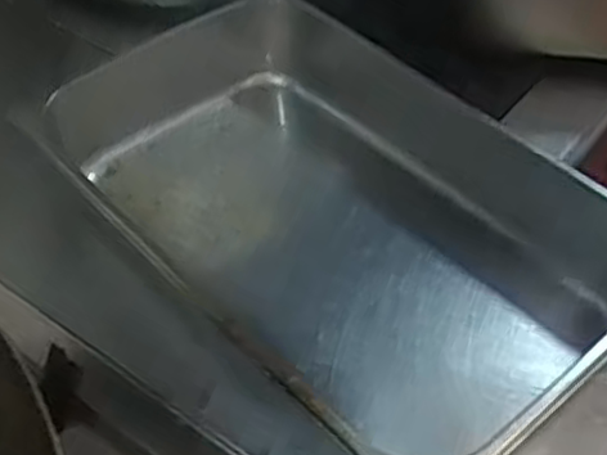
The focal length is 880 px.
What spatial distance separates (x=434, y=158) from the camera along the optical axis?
0.812 metres

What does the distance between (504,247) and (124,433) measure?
359mm

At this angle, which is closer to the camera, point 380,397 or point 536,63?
point 380,397

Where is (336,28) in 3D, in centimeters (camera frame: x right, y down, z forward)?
(3.2, -19.5, 86.1)

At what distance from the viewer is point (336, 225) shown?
2.646 ft

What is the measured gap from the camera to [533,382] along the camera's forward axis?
27.43 inches

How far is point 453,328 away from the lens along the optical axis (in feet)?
2.426

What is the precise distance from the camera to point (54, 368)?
732mm

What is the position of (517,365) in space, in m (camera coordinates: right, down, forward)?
(0.173, 0.111, 0.707)

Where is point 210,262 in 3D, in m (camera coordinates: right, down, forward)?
(-0.082, 0.031, 0.783)

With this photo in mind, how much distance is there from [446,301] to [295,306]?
0.130 meters

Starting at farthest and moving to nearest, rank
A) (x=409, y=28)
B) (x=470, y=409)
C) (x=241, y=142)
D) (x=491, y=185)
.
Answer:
(x=409, y=28) → (x=241, y=142) → (x=491, y=185) → (x=470, y=409)

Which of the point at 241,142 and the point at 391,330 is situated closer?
the point at 391,330

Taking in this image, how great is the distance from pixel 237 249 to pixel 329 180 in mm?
124

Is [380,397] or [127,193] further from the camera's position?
[127,193]

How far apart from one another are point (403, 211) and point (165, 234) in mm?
220

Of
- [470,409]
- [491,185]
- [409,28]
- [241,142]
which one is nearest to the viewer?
[470,409]

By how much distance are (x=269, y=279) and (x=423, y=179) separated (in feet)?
0.601

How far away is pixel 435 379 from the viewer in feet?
2.342

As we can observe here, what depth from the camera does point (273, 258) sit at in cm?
78.2

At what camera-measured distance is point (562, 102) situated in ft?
3.131

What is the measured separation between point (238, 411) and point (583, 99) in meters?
0.524

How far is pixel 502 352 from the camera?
720 mm
